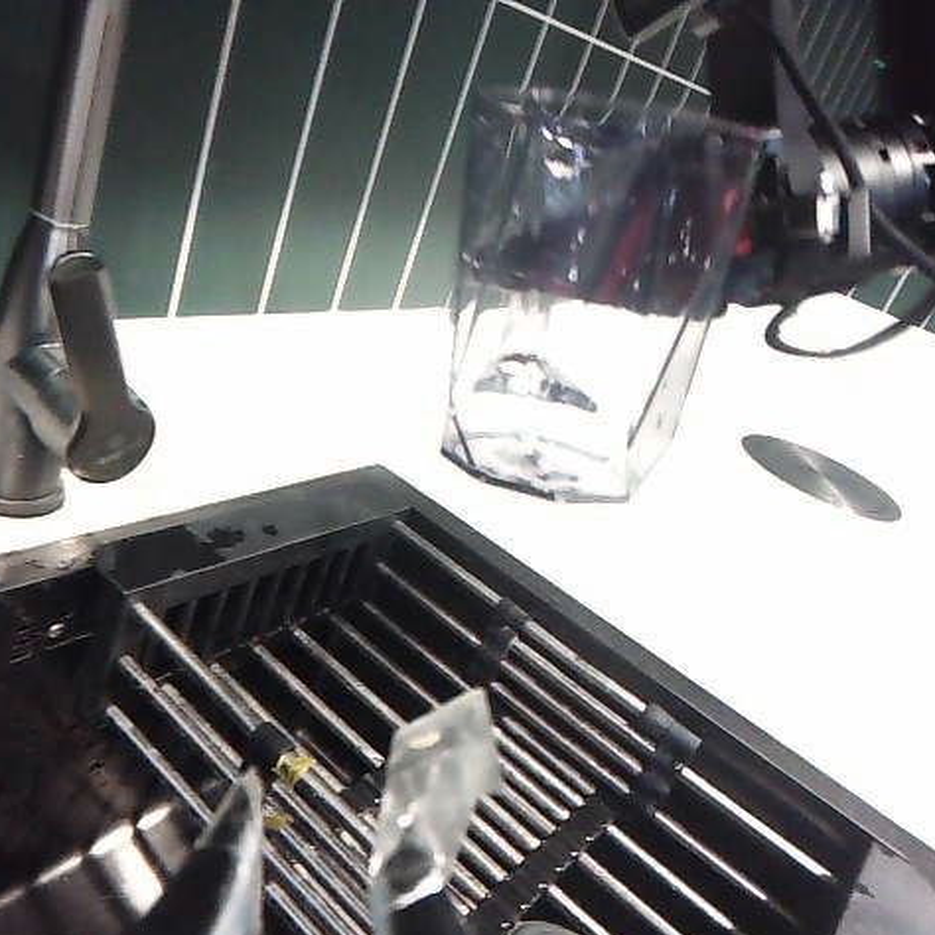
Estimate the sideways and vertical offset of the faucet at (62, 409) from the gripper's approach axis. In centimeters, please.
13.6 centimeters left / 7.7 centimeters down
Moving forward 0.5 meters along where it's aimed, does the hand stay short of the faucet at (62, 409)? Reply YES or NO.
NO
